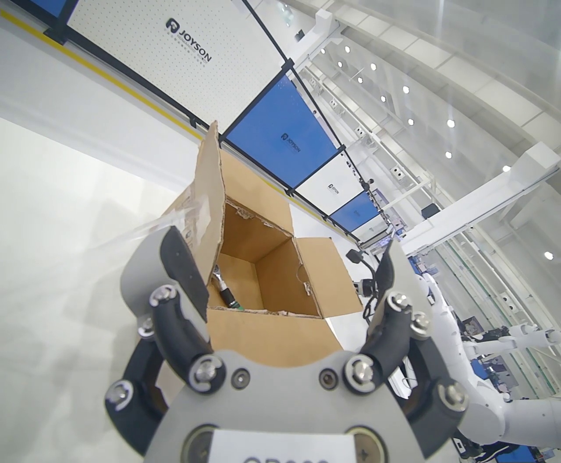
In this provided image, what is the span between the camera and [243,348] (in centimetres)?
24.5

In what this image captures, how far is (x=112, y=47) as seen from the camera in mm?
1462

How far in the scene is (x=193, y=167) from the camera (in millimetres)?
1815

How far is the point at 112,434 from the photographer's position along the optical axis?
0.740 feet

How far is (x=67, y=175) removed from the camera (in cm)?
35.2

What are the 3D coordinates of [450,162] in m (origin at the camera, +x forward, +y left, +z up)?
(5.541, -4.472, 1.902)

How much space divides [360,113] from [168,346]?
7.40m

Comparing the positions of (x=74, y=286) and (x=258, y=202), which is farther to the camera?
(x=258, y=202)

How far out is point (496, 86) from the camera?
3805mm

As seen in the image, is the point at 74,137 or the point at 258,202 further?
the point at 74,137

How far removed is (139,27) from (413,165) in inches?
260.76

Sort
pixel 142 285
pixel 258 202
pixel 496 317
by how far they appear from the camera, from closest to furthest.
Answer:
pixel 142 285, pixel 258 202, pixel 496 317

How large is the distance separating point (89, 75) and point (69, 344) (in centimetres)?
205.6

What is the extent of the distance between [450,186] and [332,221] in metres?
3.56

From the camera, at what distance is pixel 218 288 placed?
46.7cm

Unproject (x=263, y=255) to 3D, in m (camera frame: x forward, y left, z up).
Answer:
(0.615, 0.066, -0.070)

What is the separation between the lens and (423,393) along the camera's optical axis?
0.07m

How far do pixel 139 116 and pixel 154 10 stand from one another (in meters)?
0.76

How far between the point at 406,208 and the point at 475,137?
2.33 m

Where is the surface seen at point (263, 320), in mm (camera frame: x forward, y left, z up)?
(303, 34, -130)

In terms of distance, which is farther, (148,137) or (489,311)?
(489,311)

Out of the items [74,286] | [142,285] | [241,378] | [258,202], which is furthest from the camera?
[258,202]

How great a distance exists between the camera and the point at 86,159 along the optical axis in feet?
1.30
